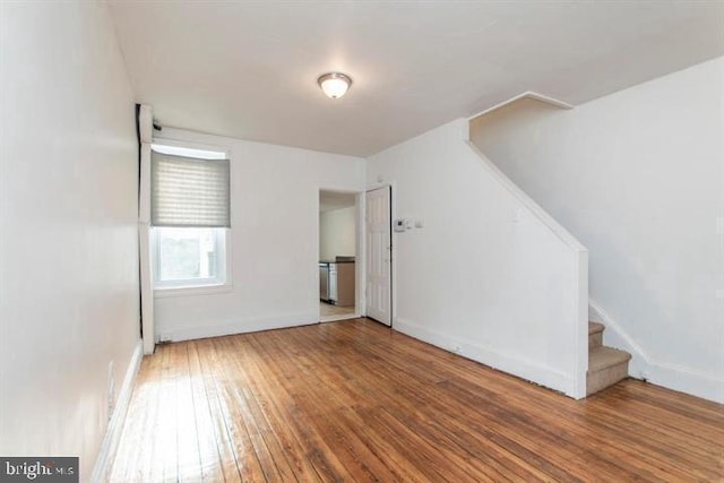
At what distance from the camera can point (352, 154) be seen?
5086mm

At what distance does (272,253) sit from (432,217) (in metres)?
2.26

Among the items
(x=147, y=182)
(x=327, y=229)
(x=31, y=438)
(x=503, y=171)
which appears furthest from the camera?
(x=327, y=229)

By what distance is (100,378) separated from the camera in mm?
1665

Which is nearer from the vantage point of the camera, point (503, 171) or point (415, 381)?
point (415, 381)

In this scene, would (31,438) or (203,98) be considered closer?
(31,438)

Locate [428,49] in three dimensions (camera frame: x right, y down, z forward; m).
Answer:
(0.48, -1.38, 2.33)

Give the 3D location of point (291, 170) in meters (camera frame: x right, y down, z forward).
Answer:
(-1.03, -1.04, 4.71)

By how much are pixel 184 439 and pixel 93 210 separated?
146 centimetres

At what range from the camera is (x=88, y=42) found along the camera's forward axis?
60.9 inches

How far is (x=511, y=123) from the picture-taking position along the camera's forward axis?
13.0 ft

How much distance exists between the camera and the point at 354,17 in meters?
2.01

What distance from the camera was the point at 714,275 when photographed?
8.22ft

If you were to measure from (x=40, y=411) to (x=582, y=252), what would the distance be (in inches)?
125

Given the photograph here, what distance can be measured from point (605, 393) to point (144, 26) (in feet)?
14.2

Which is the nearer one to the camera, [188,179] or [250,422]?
[250,422]

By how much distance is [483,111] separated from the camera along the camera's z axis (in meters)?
3.39

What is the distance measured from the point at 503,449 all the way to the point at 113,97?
3.31 m

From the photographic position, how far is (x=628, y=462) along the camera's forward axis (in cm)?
180

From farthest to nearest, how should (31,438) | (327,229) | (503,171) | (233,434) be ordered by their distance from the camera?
(327,229), (503,171), (233,434), (31,438)

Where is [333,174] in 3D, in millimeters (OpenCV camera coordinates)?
(-448, -1036, 5031)

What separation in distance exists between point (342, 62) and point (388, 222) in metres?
2.54

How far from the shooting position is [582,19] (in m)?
2.02
